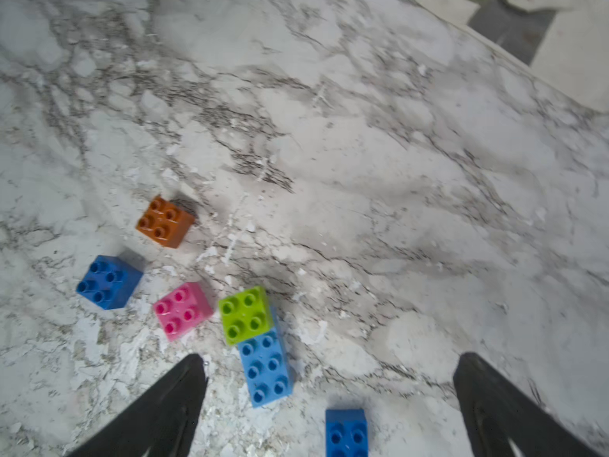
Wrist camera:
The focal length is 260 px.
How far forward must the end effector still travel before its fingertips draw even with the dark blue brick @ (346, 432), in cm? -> approximately 5 cm
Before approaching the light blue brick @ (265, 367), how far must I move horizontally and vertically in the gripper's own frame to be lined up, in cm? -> left by 5 cm / down by 10 cm
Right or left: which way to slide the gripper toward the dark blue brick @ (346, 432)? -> right
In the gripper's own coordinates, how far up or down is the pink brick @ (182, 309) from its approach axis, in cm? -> down by 6 cm
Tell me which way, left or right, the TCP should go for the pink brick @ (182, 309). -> left
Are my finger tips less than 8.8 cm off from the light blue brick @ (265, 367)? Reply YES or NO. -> NO
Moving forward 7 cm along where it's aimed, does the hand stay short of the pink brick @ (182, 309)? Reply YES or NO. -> YES
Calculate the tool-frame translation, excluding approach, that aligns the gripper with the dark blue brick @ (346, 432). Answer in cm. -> right by 2 cm / down by 13 cm
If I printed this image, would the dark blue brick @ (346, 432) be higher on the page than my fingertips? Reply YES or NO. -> NO
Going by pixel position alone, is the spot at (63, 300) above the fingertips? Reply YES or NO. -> YES
